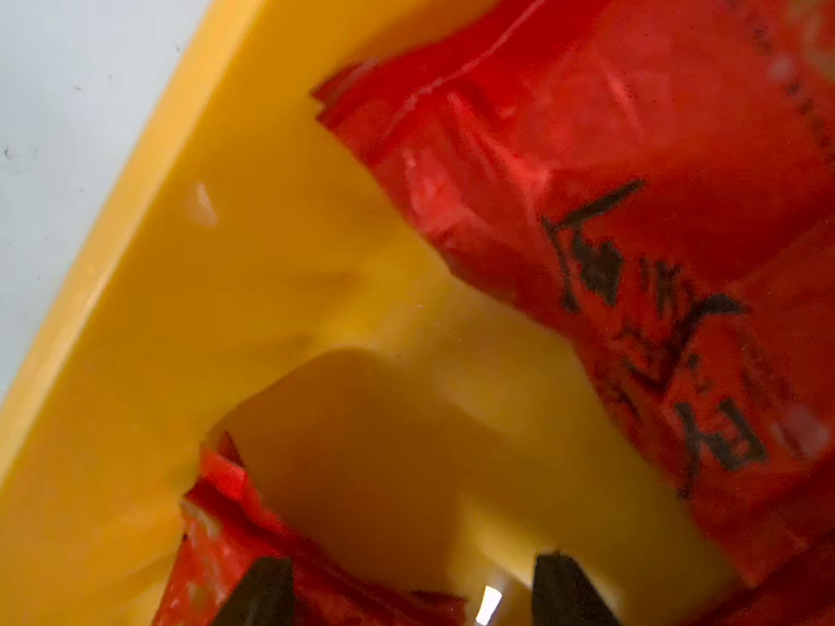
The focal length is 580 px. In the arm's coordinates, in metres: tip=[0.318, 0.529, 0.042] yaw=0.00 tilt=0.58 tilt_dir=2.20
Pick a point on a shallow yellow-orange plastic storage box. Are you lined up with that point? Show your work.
Shallow yellow-orange plastic storage box: at (395, 385)
Going straight down, the gripper lands at: (451, 523)
Gap right in the image ≈ -0.011 m
Gap up in the image ≈ 0.026 m
Image right, in the arm's axes = (cos(yaw), sin(yaw)) = (cos(0.00), sin(0.00)) = (1.000, 0.000)
Image up, in the arm's axes = (-sin(yaw), cos(yaw)) = (0.000, 1.000)
Move = gap right × image right + gap up × image up = -0.011 × (1.000, 0.000) + 0.026 × (0.000, 1.000) = (-0.011, 0.026) m
New position = tip + move = (0.318, 0.529) + (-0.011, 0.026) = (0.307, 0.555) m
Length of the move = √((-0.011)² + 0.026²) = 0.028 m
Lined up (within 0.02 m)? 0.028 ≥ 0.02, so no
